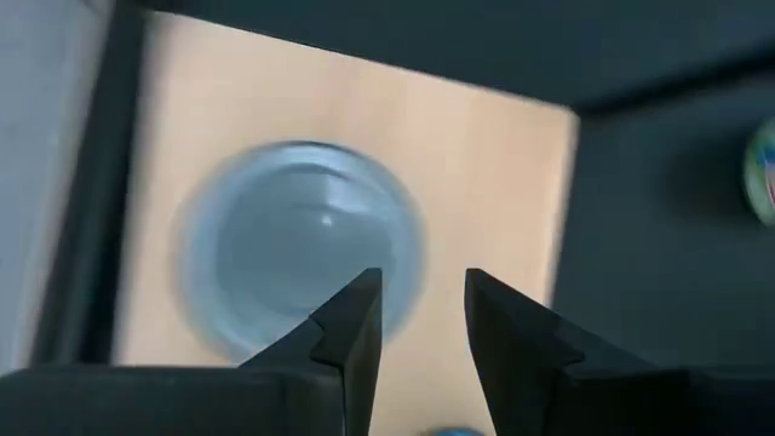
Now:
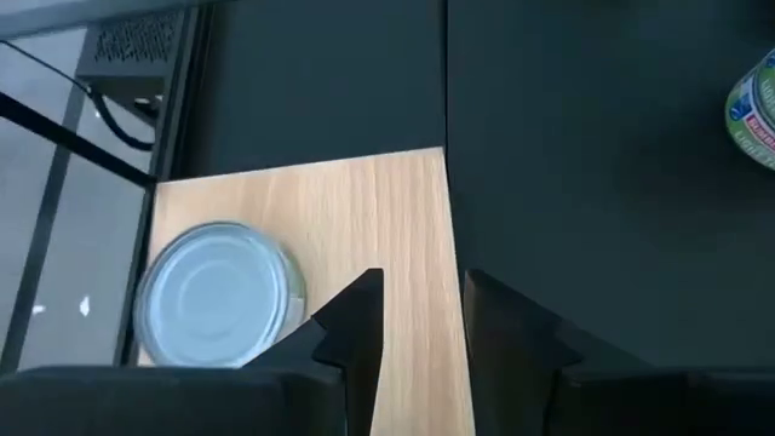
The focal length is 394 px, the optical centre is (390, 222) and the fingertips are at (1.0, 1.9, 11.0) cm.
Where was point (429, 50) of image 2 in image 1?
out of view
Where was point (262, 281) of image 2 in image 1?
[364, 232]
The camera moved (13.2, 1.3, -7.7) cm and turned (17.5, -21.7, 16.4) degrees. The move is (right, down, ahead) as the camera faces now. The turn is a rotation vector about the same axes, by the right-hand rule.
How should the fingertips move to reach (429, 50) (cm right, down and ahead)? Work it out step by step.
Match in image 1: out of view, so can't triangulate
Estimated depth ≈ 32.0 cm
Right of the camera = (x - centre x) · depth / focal length = (429 - 390) · 32.0 / 394 = 3.2 cm
Down from the camera = (y - centre y) · depth / focal length = (50 - 222) · 32.0 / 394 = -14.0 cm
From the fingertips = (right, down, depth) - fingertips = (3.2, -14.0, 32.0) - (1.0, 1.9, 11.0) = (2.2, -15.9, 21.0) cm
Is that point where the fingertips would close? no
